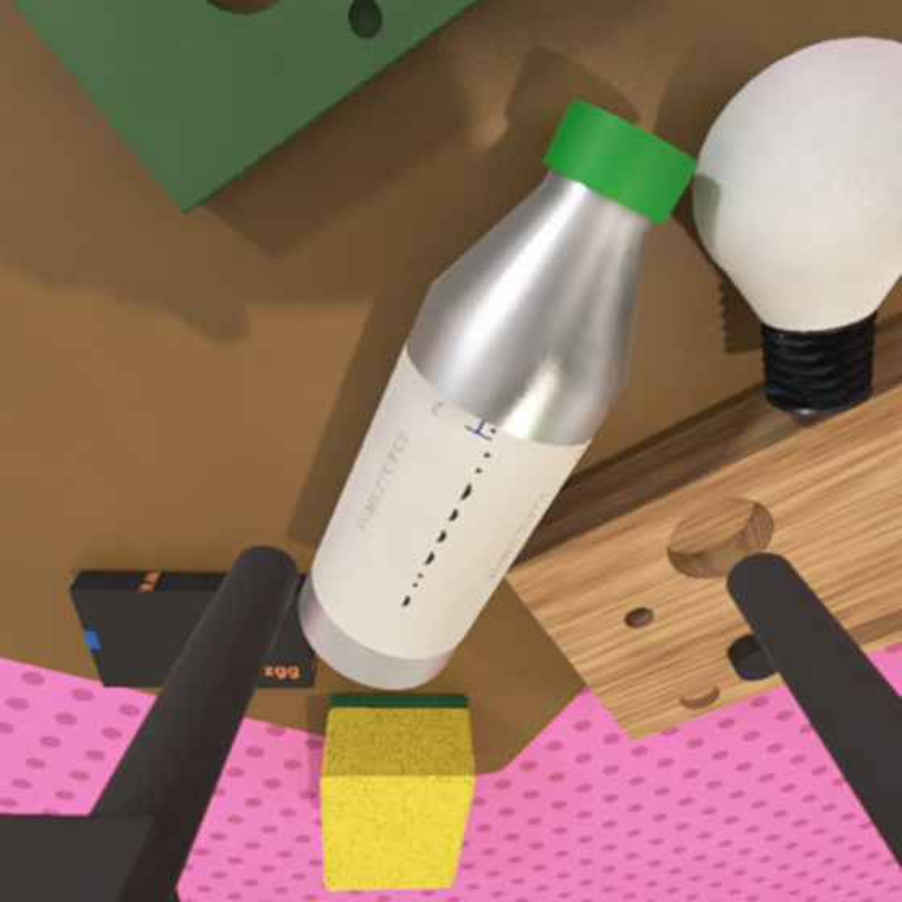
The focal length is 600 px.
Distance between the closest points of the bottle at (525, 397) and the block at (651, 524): 0.5cm
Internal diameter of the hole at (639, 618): 1.1cm
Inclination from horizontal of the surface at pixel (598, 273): 25 degrees
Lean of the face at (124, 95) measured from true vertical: 90 degrees
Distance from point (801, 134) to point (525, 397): 7.2cm
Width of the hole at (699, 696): 1.6cm
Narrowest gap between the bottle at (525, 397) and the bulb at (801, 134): 0.4cm
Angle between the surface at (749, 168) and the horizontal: 62 degrees
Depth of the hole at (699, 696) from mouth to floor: 0.4cm
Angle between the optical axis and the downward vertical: 33 degrees
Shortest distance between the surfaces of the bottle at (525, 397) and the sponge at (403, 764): 6.9cm
